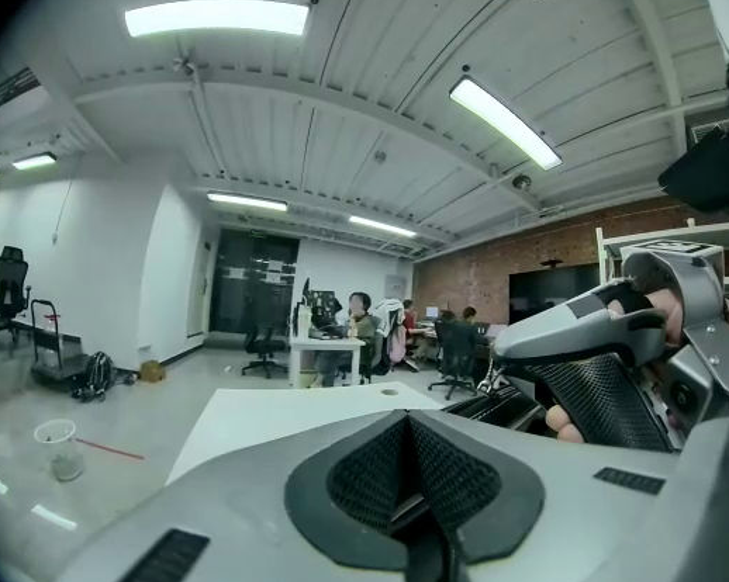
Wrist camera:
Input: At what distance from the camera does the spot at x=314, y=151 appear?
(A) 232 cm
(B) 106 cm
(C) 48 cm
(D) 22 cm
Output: (A) 232 cm
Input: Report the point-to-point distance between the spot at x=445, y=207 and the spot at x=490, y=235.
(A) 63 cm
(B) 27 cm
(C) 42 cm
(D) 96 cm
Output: (D) 96 cm
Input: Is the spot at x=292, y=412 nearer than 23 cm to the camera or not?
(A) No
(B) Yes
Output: (A) No
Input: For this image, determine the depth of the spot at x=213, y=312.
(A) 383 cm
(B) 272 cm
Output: (A) 383 cm
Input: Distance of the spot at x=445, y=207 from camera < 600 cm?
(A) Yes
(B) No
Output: (A) Yes
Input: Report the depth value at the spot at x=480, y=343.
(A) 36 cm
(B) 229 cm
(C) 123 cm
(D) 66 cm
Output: (B) 229 cm
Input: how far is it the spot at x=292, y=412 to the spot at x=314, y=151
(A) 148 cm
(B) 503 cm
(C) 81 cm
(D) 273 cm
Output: (D) 273 cm
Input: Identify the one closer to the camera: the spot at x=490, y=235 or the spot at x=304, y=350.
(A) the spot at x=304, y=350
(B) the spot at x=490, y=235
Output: (A) the spot at x=304, y=350
